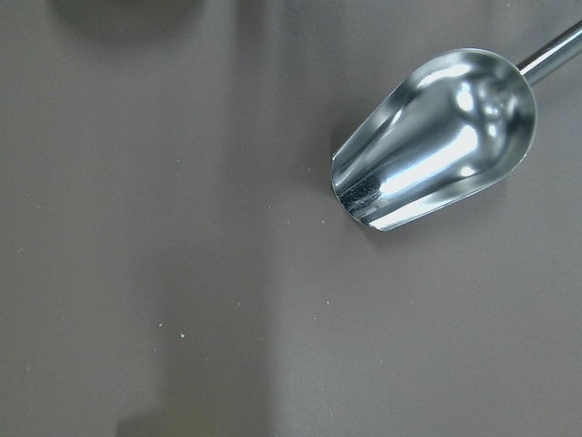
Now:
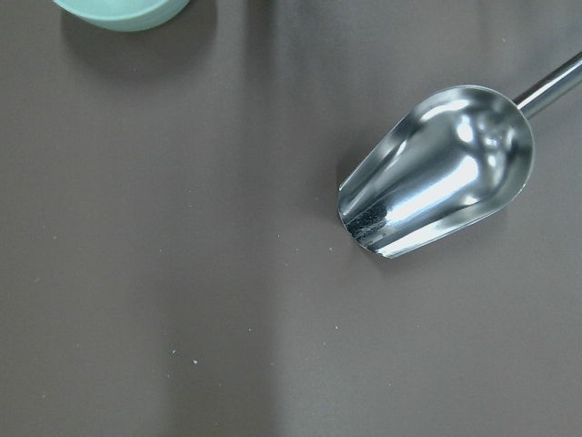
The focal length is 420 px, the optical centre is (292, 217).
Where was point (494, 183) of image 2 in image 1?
[494, 154]
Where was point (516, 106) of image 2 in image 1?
[520, 72]
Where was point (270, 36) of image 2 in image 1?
out of view
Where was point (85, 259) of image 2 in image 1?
[70, 230]
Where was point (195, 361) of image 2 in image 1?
[182, 335]
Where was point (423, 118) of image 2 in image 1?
[421, 85]
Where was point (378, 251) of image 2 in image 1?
[372, 224]
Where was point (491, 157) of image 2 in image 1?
[491, 127]
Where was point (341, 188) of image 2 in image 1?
[334, 158]
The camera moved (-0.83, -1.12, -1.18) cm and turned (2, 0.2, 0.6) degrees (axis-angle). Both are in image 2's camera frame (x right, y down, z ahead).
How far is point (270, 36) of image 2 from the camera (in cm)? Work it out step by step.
Same point in image 1: out of view, so can't triangulate
Estimated depth ≈ 35.6 cm
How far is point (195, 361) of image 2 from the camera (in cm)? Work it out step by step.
Same point in image 1: (182, 335)
Lens distortion: small
Corrected for the turn = (182, 335) rotated by (-2, -0.2, -0.6) degrees = (181, 352)
Parallax in x = 181 − 195 = -14 px
Pixels from centre = 181 − 292 = -111 px
Depth = (focal length × move right − pixels from centre × move ahead) ÷ parallax = (420 × (-0.83) − (-111) × (-1.18)) ÷ (-14) = (-348.6 − 130.98) ÷ (-14) = -479.58 ÷ (-14) = 34.3 cm
